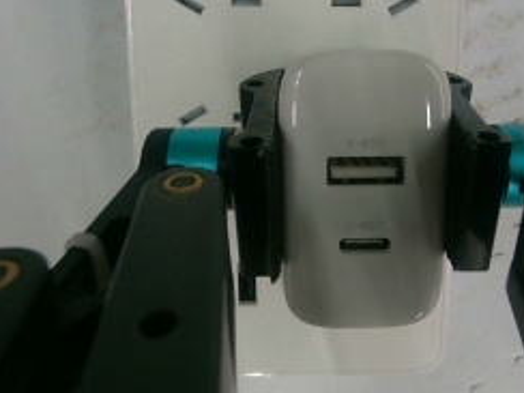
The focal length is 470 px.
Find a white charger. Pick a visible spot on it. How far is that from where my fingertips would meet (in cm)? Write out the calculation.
Where the fingertips would meet: at (349, 161), depth ≈ 11.2 cm
White charger: at (366, 108), depth ≈ 9.0 cm
Forward = object depth - fingertip depth = 9.0 - 11.2 = -2.2 cm
Right of the fingertips ≈ 0.1 cm
Down from the fingertips ≈ -1.2 cm
Distance = sqrt(forward^2 + right^2 + down^2) = sqrt((-2.2)^2 + 0.1^2 + (-1.2)^2) = 2.5 cm
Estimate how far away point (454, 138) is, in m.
0.09
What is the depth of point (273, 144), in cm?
8.6
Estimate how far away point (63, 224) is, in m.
0.16
